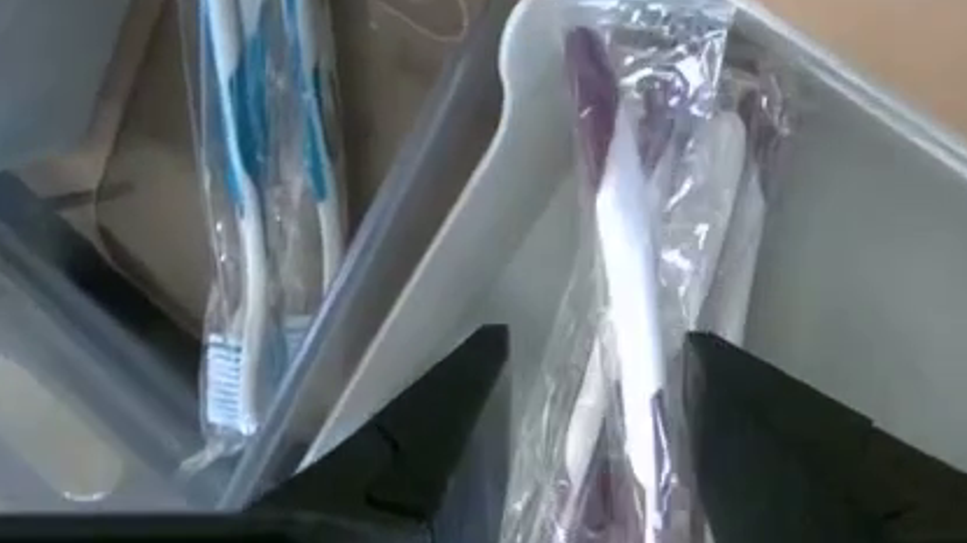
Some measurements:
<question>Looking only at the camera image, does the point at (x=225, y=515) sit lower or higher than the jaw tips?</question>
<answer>lower</answer>
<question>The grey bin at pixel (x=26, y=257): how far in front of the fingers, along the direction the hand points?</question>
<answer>12.5 cm</answer>
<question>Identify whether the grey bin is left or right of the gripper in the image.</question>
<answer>left</answer>
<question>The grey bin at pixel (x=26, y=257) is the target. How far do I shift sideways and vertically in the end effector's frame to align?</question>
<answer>left 17.1 cm, then down 3.5 cm</answer>
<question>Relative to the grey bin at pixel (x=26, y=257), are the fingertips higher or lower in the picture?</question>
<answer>lower</answer>
